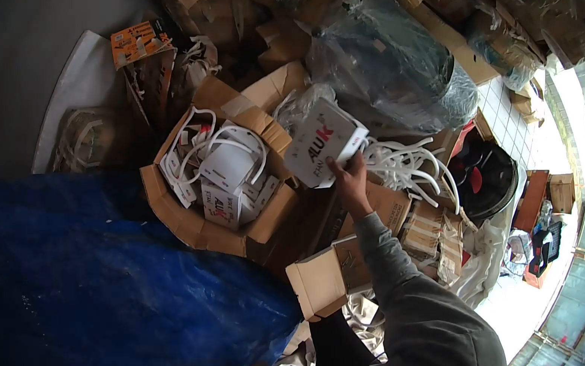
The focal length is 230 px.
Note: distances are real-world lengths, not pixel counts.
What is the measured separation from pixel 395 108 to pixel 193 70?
0.65 m

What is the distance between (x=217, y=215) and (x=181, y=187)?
0.507 feet

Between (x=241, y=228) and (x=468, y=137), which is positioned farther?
(x=468, y=137)

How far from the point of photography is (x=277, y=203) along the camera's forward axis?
2.452ft

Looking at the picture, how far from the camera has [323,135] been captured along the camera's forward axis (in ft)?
1.70

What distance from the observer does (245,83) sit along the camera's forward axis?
931 millimetres

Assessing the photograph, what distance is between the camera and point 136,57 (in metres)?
0.47

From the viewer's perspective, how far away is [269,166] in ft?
2.65

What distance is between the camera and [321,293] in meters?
0.61

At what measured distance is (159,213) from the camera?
559 mm

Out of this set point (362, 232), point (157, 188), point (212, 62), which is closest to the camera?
point (362, 232)

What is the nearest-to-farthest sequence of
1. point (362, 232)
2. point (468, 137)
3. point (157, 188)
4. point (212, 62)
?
1. point (362, 232)
2. point (157, 188)
3. point (212, 62)
4. point (468, 137)

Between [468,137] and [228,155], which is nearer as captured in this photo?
[228,155]

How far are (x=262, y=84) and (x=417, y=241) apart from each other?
2.278 ft

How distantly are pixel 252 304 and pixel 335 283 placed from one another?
0.914ft

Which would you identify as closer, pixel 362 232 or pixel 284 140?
pixel 362 232

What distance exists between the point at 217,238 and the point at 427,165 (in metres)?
0.71

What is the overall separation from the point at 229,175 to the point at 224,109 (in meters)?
0.20

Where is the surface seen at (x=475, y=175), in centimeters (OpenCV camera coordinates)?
(85.9, -2.1, 82.8)

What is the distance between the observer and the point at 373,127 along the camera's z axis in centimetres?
109.6

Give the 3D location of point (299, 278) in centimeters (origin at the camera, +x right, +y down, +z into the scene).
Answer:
(1.9, 25.6, 58.4)

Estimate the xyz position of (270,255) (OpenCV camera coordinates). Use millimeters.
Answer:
(-91, 296, 910)

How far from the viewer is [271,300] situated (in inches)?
30.19
